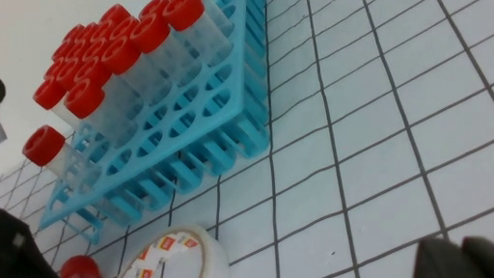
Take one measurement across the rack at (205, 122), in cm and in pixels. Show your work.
Real size: about 22.5 cm
Edge pixels: (86, 237), (265, 31)
Size in pixels = sqrt((265 - 86)^2 + (237 - 31)^2) = 273 px
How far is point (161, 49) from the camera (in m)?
0.422
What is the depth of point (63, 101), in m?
0.426
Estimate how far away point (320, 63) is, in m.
0.424
